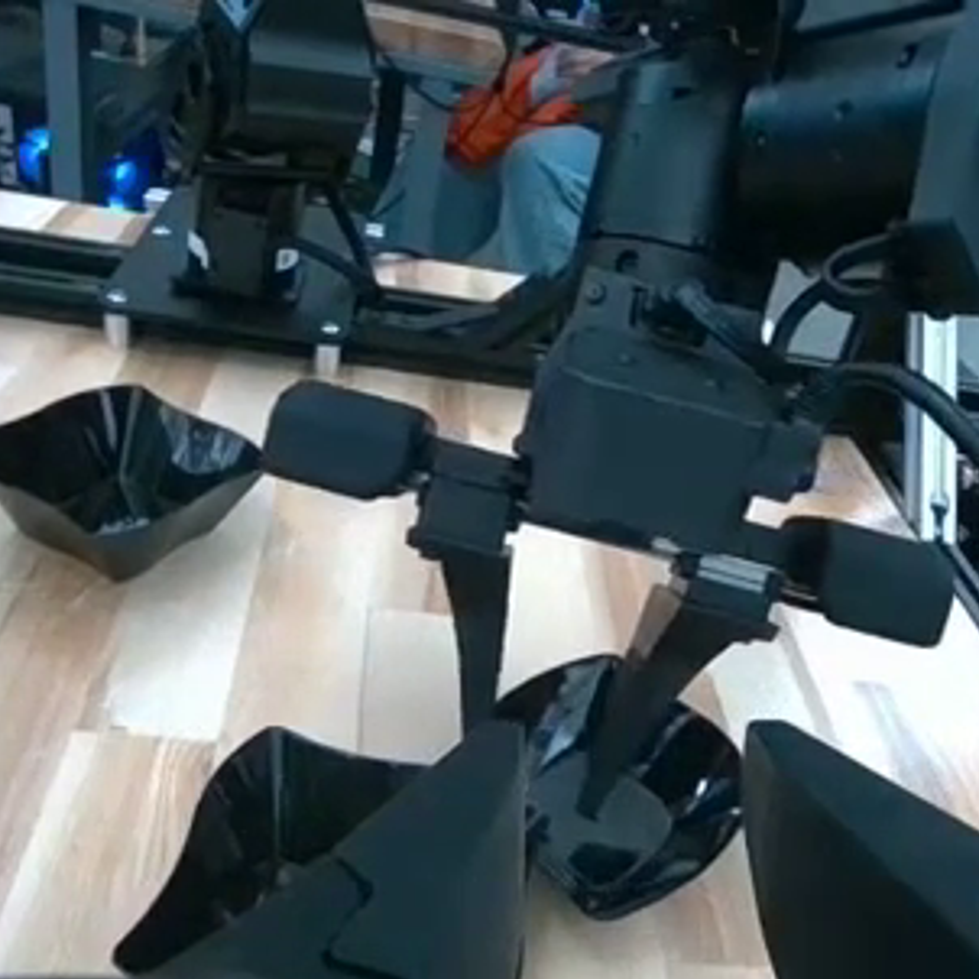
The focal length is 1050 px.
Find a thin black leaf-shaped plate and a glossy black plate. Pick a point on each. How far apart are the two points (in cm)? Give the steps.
Thin black leaf-shaped plate: pixel (118, 474), depth ~ 41.6 cm
Glossy black plate: pixel (685, 766), depth ~ 30.5 cm
Difference in the image plane ~ 23.2 cm
Depth difference = 41.6 - 30.5 = 11.1 cm
Straight-line distance = sqrt(difference in the image plane**2 + depth difference**2) = sqrt(23.2**2 + 11.1**2) = 25.7 cm
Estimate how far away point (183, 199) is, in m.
0.597
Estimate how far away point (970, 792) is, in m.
0.372
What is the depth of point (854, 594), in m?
0.264
